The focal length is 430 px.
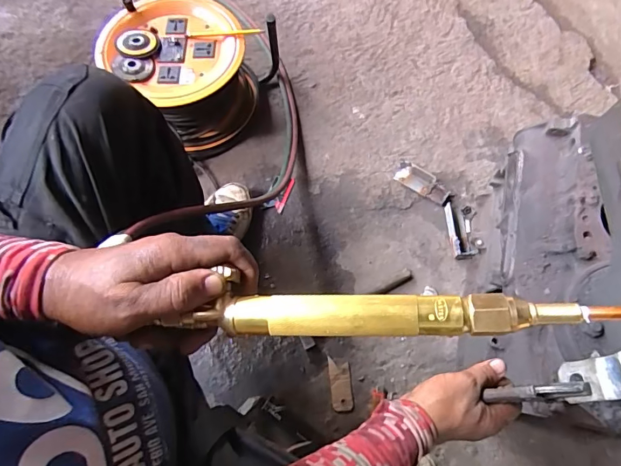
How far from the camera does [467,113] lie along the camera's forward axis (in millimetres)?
1026

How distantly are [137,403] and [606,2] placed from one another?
151.2 centimetres

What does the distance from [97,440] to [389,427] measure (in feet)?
0.755

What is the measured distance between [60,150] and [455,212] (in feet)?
2.453

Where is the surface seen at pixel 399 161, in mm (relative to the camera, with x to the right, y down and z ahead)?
(207, -166, 983)

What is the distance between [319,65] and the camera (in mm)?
1098

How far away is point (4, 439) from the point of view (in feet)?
0.805

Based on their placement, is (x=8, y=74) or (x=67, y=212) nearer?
(x=67, y=212)

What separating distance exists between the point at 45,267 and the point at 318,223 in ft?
2.225

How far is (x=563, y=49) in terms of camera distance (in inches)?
42.83

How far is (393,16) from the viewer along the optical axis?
115.2cm

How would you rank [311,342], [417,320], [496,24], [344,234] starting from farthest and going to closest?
[496,24], [344,234], [311,342], [417,320]

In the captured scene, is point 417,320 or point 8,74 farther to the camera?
point 8,74

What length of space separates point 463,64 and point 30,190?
1007 mm

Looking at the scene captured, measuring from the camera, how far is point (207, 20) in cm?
93.0

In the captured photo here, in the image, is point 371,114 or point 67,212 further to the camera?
point 371,114

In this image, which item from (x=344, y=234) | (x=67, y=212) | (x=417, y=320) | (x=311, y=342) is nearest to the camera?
(x=417, y=320)

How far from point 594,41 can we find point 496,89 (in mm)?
359

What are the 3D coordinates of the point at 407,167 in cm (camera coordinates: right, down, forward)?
(22.0, -14.9, 95.8)

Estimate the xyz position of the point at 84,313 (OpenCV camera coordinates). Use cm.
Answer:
(-14.2, 5.1, 27.8)

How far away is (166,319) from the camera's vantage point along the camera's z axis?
29.2 cm

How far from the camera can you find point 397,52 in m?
1.115

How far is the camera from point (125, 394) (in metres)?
0.336
